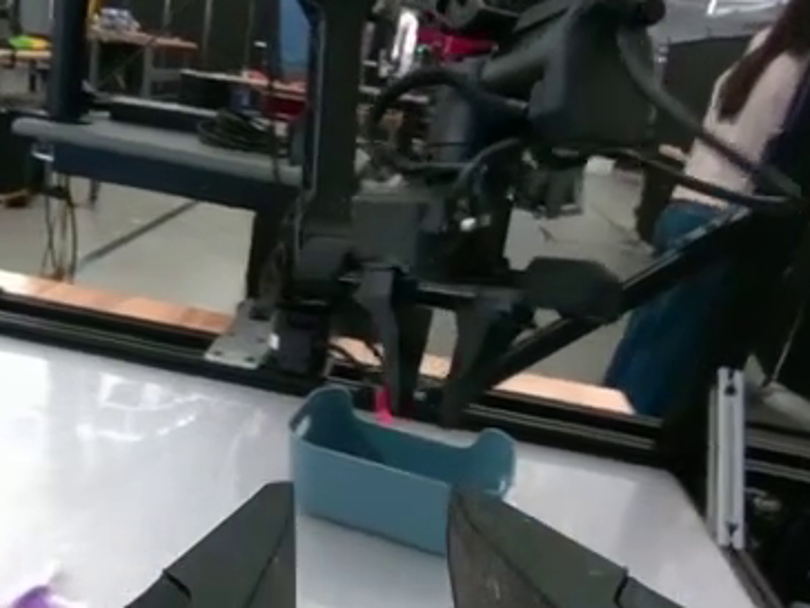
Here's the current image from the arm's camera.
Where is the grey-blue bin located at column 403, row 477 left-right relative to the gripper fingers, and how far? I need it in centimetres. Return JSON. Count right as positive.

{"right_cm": 4.9}

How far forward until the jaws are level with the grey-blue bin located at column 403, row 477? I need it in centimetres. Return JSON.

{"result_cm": 31.6}

